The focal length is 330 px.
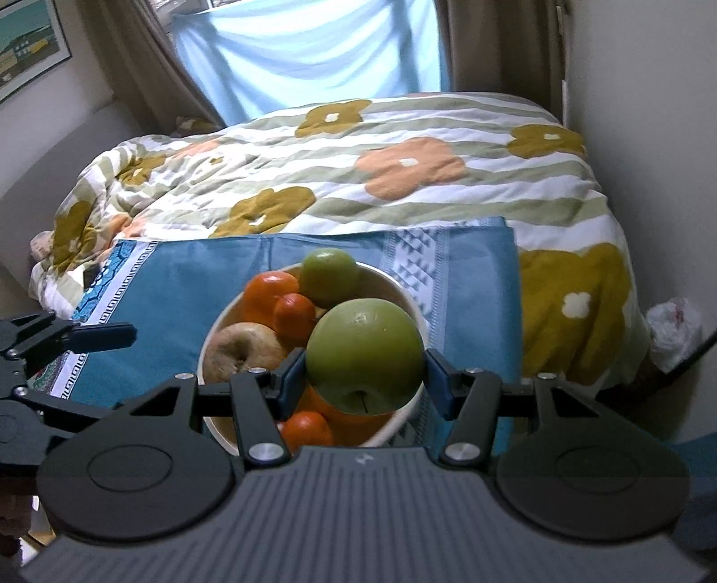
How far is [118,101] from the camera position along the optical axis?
1.282 m

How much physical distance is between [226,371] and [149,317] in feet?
0.782

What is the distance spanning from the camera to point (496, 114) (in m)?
0.928

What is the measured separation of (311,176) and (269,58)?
96.5cm

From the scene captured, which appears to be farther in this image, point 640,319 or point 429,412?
point 640,319

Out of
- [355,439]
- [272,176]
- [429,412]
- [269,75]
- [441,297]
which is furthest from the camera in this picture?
[269,75]

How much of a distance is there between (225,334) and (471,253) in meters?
0.244

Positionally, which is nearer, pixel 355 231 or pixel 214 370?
pixel 214 370

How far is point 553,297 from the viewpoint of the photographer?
0.473m

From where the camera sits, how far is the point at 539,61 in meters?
0.987

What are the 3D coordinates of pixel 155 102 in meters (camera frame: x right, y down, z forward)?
(-1.158, -0.970, 1.422)

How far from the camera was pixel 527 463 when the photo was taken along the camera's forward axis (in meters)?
0.049

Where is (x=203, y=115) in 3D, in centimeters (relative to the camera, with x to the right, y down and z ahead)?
(-86.6, -87.8, 152.8)

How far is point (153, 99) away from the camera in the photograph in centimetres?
140.2

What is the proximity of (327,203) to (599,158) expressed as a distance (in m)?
0.882

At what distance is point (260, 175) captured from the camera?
3.173 feet

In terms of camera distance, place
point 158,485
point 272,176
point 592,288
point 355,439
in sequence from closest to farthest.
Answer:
point 158,485 < point 355,439 < point 592,288 < point 272,176

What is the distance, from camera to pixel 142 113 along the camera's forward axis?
1427mm

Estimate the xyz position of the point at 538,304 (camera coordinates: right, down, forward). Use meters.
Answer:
(0.279, 0.045, 0.477)

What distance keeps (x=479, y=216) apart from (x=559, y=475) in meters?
0.649

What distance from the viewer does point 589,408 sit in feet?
0.214

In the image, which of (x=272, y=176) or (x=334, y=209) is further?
(x=272, y=176)

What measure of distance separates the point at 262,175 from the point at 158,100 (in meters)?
1.170
